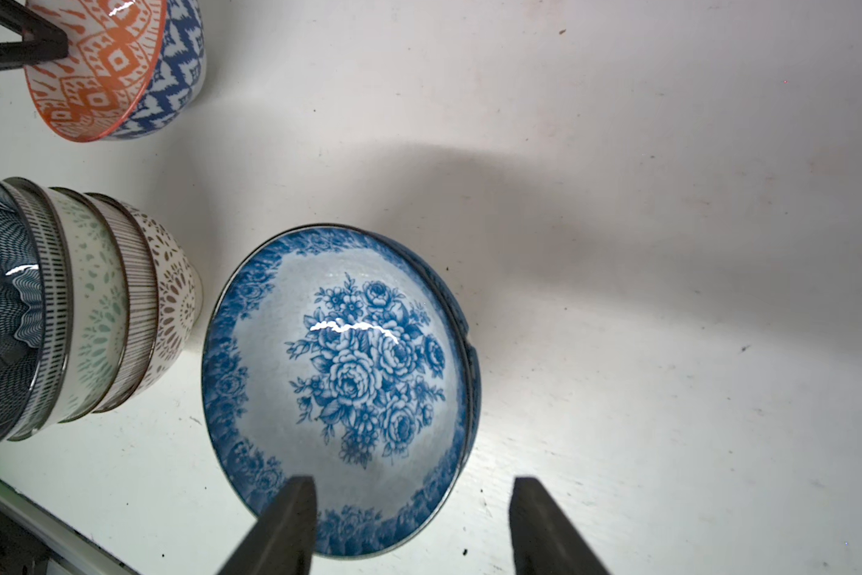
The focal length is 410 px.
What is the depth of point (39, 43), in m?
0.23
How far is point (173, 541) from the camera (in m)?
0.28
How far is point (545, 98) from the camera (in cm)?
19.5
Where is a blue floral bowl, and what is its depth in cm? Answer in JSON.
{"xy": [342, 393], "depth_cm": 20.6}
